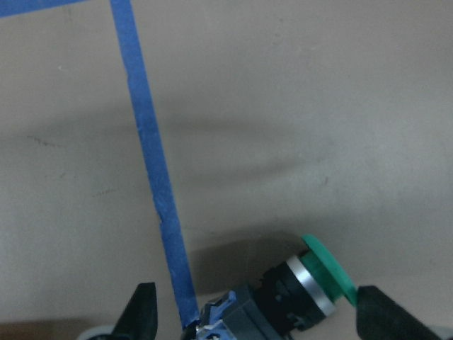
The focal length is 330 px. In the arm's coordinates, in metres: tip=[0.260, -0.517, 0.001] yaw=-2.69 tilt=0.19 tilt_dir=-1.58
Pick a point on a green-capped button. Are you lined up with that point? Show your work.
Green-capped button: pixel (304, 290)
Spot straight below the gripper: (253, 289)
Gap right in the image ≈ 0.021 m
Gap up in the image ≈ 0.003 m
Image right, in the arm's axes = (cos(yaw), sin(yaw)) = (cos(-2.69), sin(-2.69)) = (-0.900, -0.436)
Image up, in the arm's axes = (-sin(yaw), cos(yaw)) = (0.436, -0.900)
Move = gap right × image right + gap up × image up = 0.021 × (-0.900, -0.436) + 0.003 × (0.436, -0.900) = (-0.018, -0.012) m
Goal = tip + move = (0.260, -0.517) + (-0.018, -0.012) = (0.242, -0.529) m
Distance to move = √((-0.018)² + (-0.012)²) = 0.022 m
Lined up (within 0.02 m)? 0.022 ≥ 0.02, so no
